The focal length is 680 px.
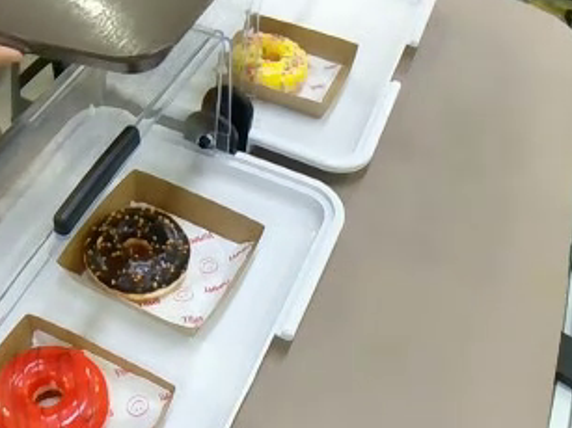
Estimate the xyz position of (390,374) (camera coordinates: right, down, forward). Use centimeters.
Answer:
(9.2, 13.9, 57.2)

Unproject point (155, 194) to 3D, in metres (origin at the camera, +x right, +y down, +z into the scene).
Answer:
(-0.123, -0.020, 0.632)

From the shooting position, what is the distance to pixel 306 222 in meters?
0.654

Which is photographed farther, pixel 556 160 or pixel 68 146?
pixel 556 160

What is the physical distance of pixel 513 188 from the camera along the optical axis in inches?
29.63

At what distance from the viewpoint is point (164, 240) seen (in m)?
0.588

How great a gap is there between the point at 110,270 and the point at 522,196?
46.6 centimetres

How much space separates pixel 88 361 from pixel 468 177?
467 mm

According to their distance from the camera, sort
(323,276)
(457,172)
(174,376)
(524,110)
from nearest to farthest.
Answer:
(174,376) < (323,276) < (457,172) < (524,110)

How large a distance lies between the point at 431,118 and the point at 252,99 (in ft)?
0.721

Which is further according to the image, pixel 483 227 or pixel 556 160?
pixel 556 160

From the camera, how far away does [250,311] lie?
0.581 metres

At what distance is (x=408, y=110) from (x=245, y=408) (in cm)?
43.9

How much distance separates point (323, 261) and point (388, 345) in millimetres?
95

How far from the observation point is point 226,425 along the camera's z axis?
49.5 cm

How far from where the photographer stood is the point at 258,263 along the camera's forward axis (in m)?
0.615

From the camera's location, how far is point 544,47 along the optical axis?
0.977 meters

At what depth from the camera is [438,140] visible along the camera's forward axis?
0.782 m

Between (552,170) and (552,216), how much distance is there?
81 millimetres

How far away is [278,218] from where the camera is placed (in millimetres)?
652

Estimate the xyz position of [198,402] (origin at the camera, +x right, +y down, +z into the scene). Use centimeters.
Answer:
(-6.9, 14.9, 51.5)

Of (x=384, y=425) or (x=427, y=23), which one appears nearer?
(x=384, y=425)

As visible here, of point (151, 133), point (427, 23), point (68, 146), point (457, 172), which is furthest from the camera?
point (427, 23)
